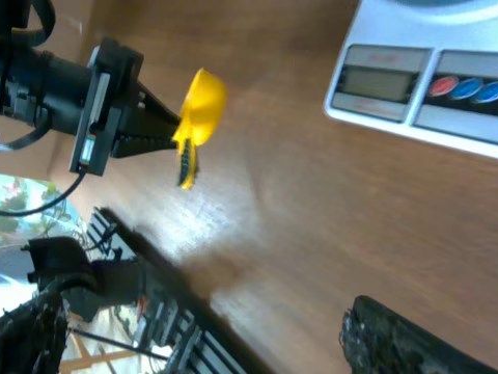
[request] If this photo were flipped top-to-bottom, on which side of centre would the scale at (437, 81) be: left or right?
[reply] right
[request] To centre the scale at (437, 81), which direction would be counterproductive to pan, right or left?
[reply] left
